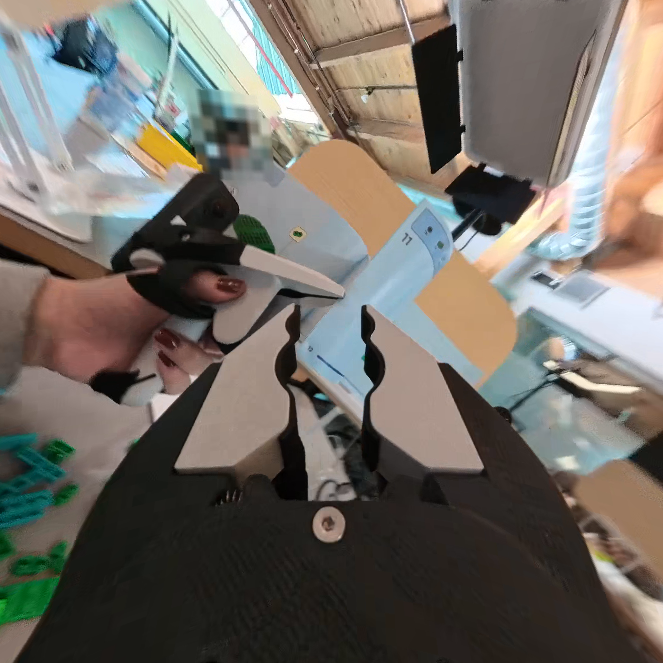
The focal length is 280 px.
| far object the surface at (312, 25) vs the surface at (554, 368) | surface at (312, 25) |
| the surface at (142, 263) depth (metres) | 0.19 |
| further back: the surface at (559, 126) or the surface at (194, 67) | surface at (194, 67) |
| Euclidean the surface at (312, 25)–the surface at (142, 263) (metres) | 6.20 |
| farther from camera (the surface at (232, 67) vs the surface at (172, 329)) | surface at (232, 67) |
